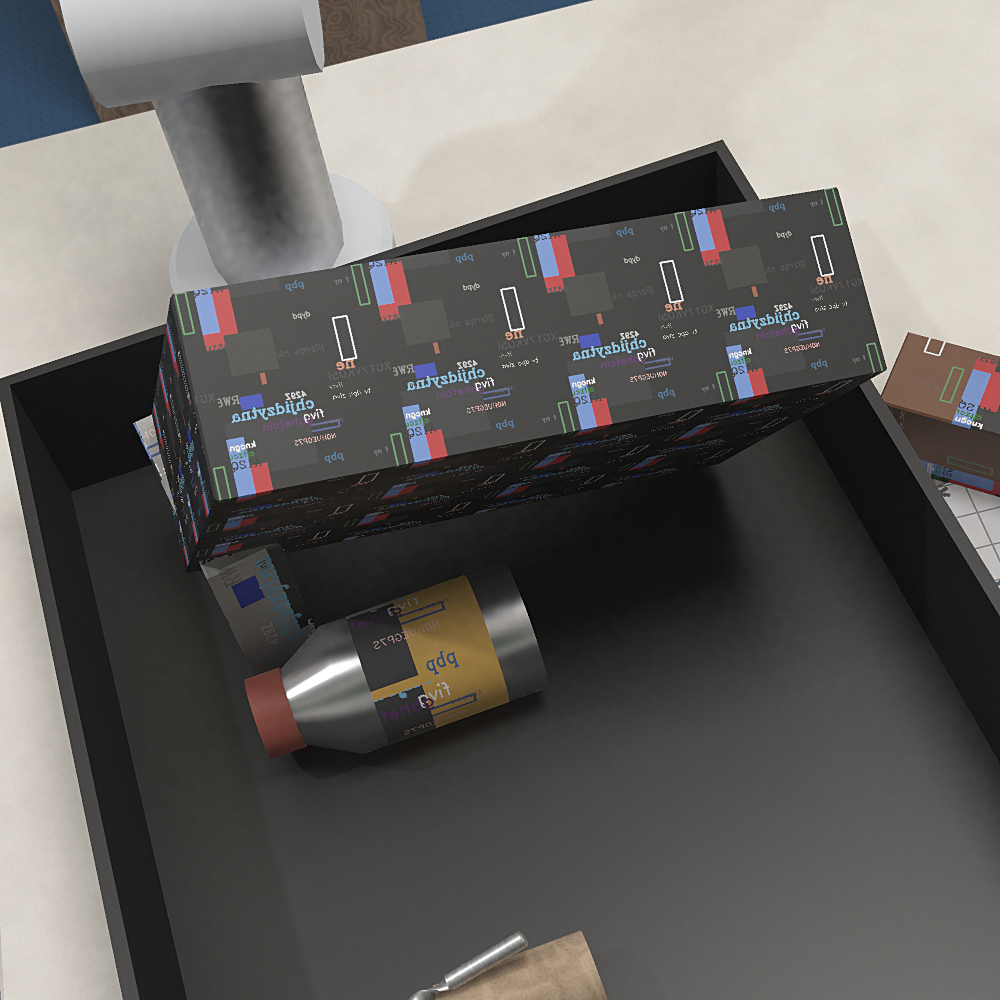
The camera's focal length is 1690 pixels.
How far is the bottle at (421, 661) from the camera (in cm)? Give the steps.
Physical size: about 10.2 cm
Endpoints: (255, 720), (530, 623)
Apparent size = sqrt((530 - 255)^2 + (720 - 623)^2) = 292 px
Distance from the camera = focal length * physical size / apparent size = 1690 * 10.2 / 292 = 59.0 cm
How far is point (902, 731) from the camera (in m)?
0.60
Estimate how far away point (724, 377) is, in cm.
51.3
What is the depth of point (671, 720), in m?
0.61
